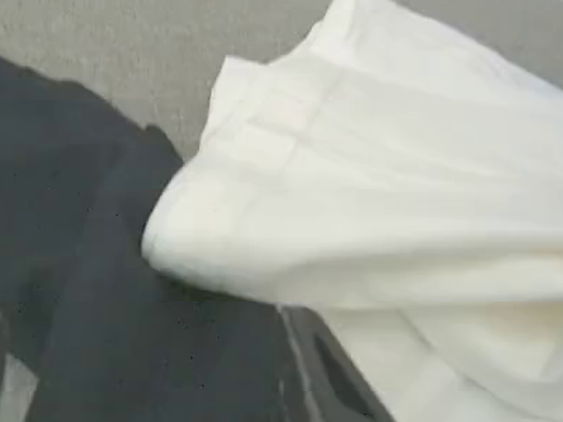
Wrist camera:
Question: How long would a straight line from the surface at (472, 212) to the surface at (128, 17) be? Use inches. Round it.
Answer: Approx. 7 in

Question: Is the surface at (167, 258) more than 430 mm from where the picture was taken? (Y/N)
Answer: N

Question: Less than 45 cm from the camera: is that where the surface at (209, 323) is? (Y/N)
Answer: Y

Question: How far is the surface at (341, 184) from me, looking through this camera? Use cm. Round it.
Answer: Approx. 21 cm

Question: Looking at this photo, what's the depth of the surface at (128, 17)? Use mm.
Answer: Approx. 295 mm

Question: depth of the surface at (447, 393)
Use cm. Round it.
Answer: Approx. 20 cm

